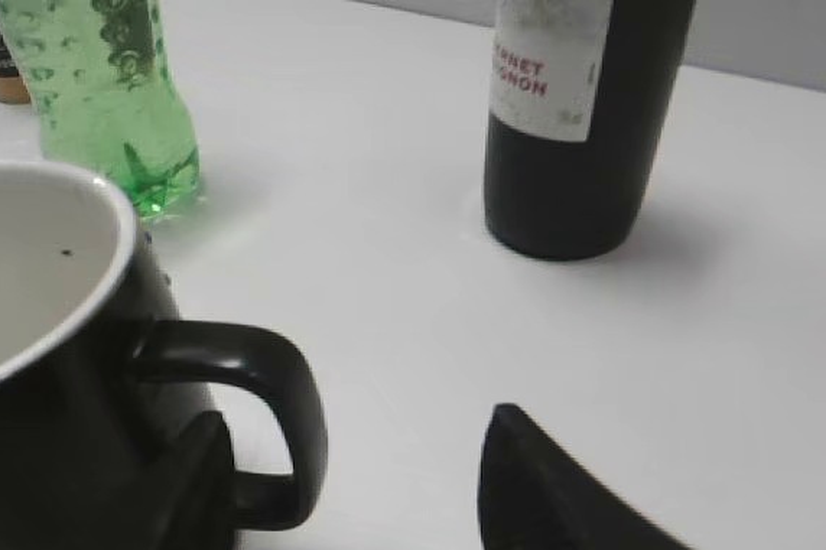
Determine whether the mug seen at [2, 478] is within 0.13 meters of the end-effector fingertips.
Yes.

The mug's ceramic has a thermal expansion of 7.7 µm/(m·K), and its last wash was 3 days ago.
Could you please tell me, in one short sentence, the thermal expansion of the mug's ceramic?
The mug's ceramic has a thermal expansion of 7.7 µm/(m·K).

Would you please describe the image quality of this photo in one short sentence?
The photo is somewhat soft and slightly blurry.

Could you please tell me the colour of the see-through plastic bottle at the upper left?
Light green

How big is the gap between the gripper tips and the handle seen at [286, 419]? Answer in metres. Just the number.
0.02

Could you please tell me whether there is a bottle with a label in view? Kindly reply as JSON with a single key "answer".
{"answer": "yes"}

